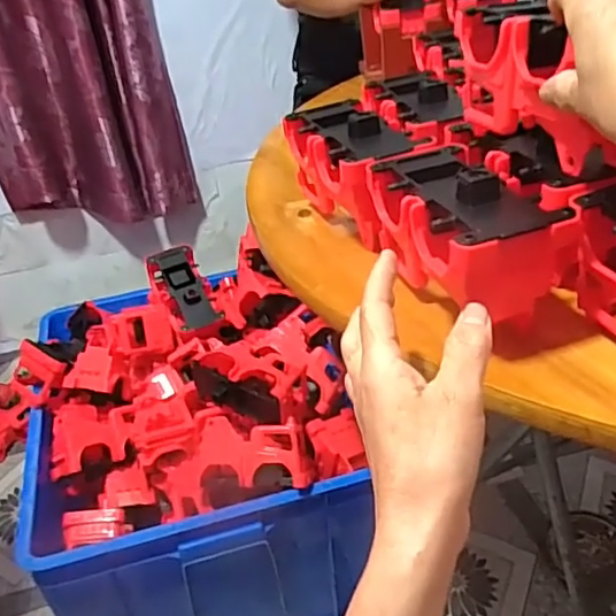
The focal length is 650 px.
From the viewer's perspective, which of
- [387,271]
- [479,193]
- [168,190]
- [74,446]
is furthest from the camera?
[168,190]

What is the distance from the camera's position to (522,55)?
1.344 feet

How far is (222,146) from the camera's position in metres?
1.543

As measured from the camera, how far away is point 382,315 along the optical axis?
33.3 cm

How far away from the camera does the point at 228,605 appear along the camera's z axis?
1.005 m

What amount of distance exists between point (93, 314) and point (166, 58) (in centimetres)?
60.9

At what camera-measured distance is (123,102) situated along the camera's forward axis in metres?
1.366

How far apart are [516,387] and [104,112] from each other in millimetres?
1193

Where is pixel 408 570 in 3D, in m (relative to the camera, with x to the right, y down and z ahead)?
(0.041, 0.108, 0.266)

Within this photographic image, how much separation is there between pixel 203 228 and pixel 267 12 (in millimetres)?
517

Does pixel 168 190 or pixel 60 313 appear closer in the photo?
pixel 60 313

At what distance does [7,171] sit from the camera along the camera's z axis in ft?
4.682

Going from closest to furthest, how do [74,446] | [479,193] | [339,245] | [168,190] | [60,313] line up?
[479,193]
[339,245]
[74,446]
[60,313]
[168,190]

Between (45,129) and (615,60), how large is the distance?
1286 millimetres

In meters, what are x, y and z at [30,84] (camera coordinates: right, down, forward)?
(-0.563, -0.454, 1.313)

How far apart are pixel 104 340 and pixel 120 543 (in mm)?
362

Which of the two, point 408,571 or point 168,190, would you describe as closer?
point 408,571

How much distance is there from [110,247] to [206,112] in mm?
402

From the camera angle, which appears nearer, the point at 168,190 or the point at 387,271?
the point at 387,271

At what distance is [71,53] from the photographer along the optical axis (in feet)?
4.200

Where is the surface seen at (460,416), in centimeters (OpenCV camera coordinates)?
(6.7, 4.8, 28.6)

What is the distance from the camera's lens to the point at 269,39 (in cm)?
143.4

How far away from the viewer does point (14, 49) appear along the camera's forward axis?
4.214ft
